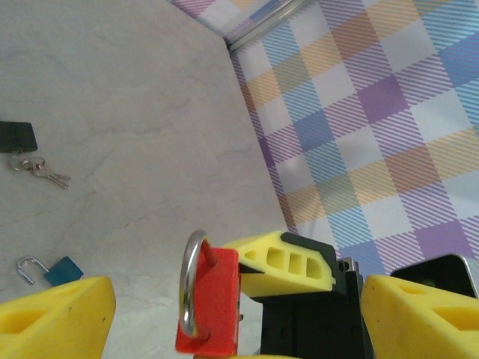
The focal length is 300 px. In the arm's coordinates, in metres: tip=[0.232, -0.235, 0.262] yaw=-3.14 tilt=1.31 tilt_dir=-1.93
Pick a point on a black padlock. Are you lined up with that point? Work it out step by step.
Black padlock: at (16, 136)
Going straight down, the gripper lands at: (186, 304)
Error right in the image ≈ -0.049 m
Error up in the image ≈ 0.176 m
Image right, in the arm's axes = (cos(yaw), sin(yaw)) = (cos(-3.14), sin(-3.14)) = (-1.000, -0.002)
Image up, in the arm's axes = (-sin(yaw), cos(yaw)) = (0.002, -1.000)
Move = error right × image right + error up × image up = -0.049 × (-1.000, -0.002) + 0.176 × (0.002, -1.000) = (0.049, -0.176) m
Goal = tip + move = (0.232, -0.235) + (0.049, -0.176) = (0.281, -0.411) m
Distance to move = √(0.049² + (-0.176)²) = 0.183 m
Lined up (within 0.02 m)? 0.183 ≥ 0.02, so no
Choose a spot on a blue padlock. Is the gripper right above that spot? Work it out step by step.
Blue padlock: at (61, 269)
Going straight down, the gripper lands at: (186, 304)
Error right in the image ≈ 0.038 m (measured parallel to the ground, though from here the point appears left of the landing spot)
Error up in the image ≈ 0.075 m
Image right, in the arm's axes = (cos(yaw), sin(yaw)) = (cos(-3.14), sin(-3.14)) = (-1.000, -0.002)
Image up, in the arm's axes = (-sin(yaw), cos(yaw)) = (0.002, -1.000)
Move = error right × image right + error up × image up = 0.038 × (-1.000, -0.002) + 0.075 × (0.002, -1.000) = (-0.038, -0.075) m
Goal = tip + move = (0.232, -0.235) + (-0.038, -0.075) = (0.194, -0.310) m
Distance to move = √((-0.038)² + (-0.075)²) = 0.084 m
Lined up (within 0.02 m)? 0.084 ≥ 0.02, so no
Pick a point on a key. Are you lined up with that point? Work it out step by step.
Key: at (46, 176)
Going straight down, the gripper lands at: (186, 304)
Error right in the image ≈ -0.008 m
Error up in the image ≈ 0.159 m
Image right, in the arm's axes = (cos(yaw), sin(yaw)) = (cos(-3.14), sin(-3.14)) = (-1.000, -0.002)
Image up, in the arm's axes = (-sin(yaw), cos(yaw)) = (0.002, -1.000)
Move = error right × image right + error up × image up = -0.008 × (-1.000, -0.002) + 0.159 × (0.002, -1.000) = (0.008, -0.159) m
Goal = tip + move = (0.232, -0.235) + (0.008, -0.159) = (0.240, -0.394) m
Distance to move = √(0.008² + (-0.159)²) = 0.159 m
Lined up (within 0.02 m)? 0.159 ≥ 0.02, so no
